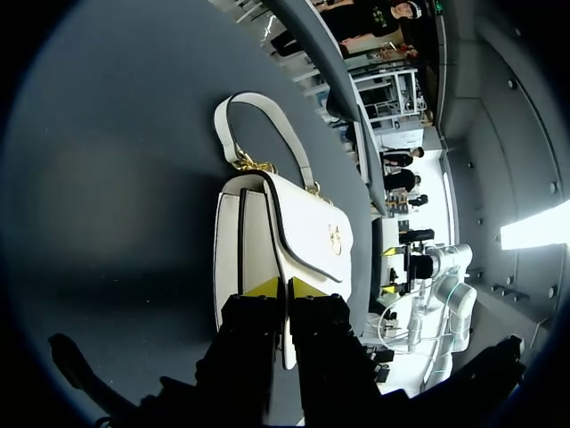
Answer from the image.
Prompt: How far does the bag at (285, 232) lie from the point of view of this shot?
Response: About 11.9 cm.

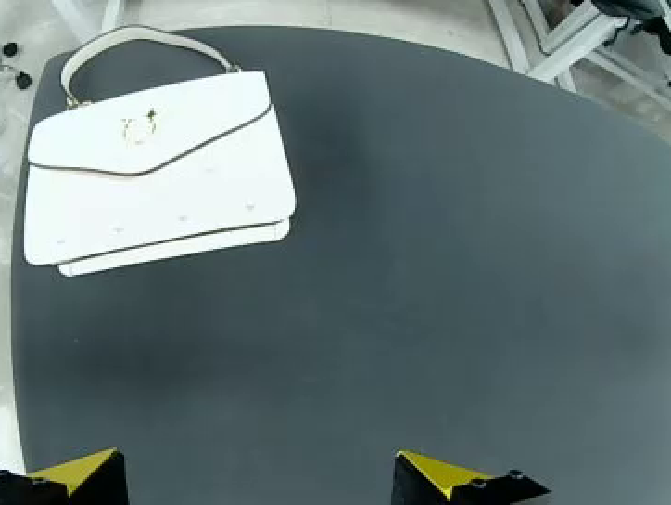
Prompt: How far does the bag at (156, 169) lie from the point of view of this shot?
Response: About 24.6 cm.

